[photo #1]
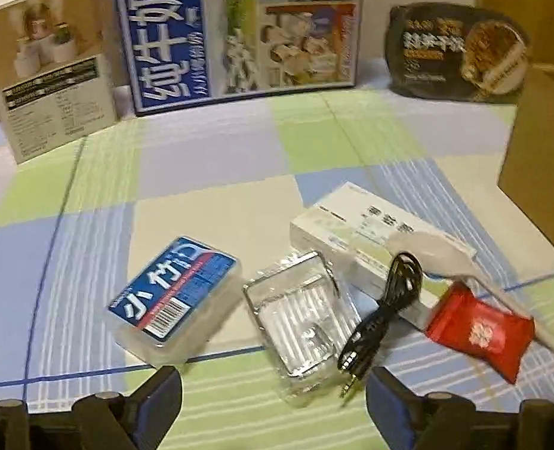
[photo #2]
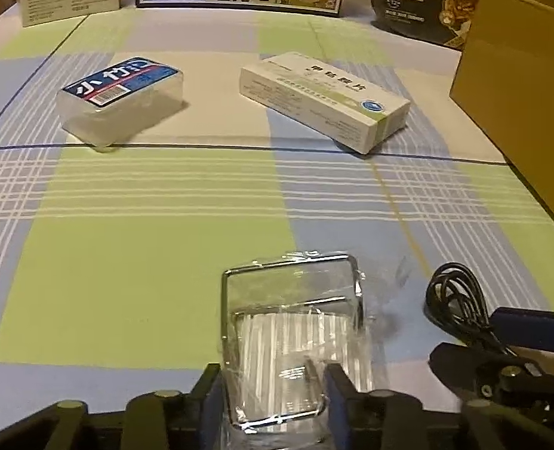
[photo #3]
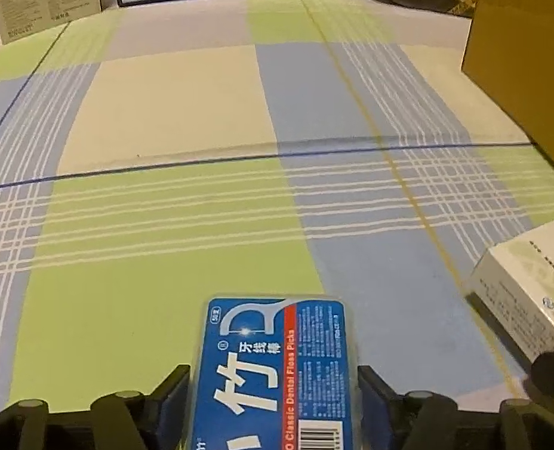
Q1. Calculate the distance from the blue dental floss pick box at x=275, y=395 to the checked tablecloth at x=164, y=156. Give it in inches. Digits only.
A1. 7.6

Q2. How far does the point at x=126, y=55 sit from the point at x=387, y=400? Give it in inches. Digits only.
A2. 15.1

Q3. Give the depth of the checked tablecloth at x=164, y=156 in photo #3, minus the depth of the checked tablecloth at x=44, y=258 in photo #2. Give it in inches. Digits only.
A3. 2.7

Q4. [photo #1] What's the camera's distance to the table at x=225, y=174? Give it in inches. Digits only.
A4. 16.0

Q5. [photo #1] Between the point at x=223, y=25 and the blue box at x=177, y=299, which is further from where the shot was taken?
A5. point at x=223, y=25

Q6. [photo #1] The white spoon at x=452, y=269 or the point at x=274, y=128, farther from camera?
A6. point at x=274, y=128

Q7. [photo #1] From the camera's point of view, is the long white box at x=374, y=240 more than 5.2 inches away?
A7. Yep.

